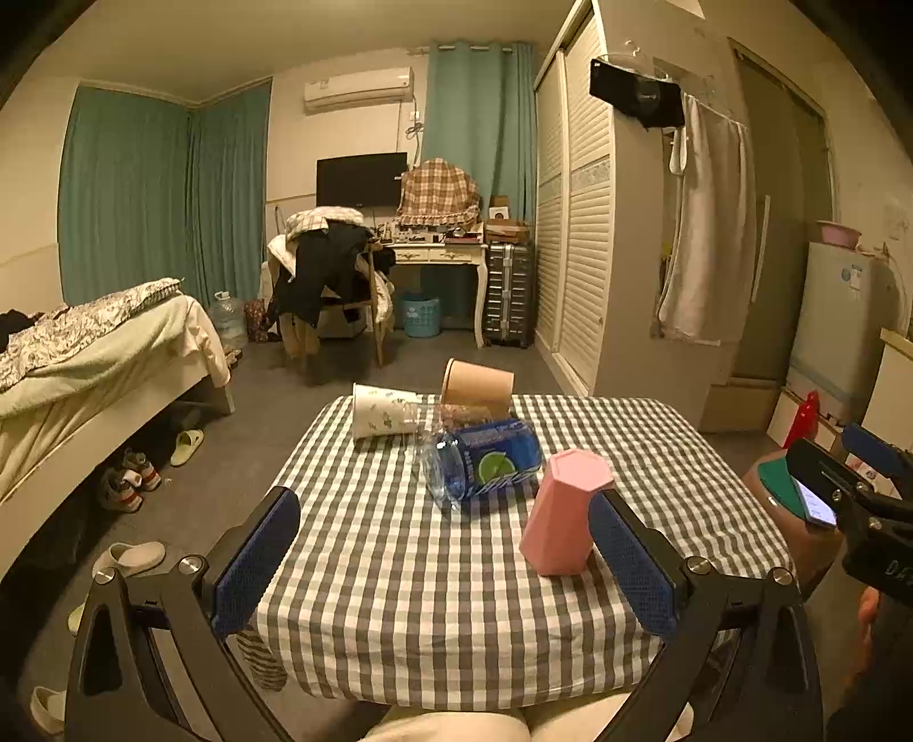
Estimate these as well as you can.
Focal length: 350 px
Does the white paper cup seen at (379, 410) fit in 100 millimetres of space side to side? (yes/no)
yes
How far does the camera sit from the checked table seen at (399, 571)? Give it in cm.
The depth is 26.5 centimetres.
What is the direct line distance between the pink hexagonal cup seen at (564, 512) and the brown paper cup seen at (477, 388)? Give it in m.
Somewhere around 0.233 metres.
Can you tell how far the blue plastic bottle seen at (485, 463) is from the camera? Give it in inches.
I'd say 12.8 inches.
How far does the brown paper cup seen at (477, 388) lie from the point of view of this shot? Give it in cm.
Maybe 44.2 centimetres.
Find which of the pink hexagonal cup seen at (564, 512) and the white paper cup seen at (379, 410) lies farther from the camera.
I'd go with the white paper cup.
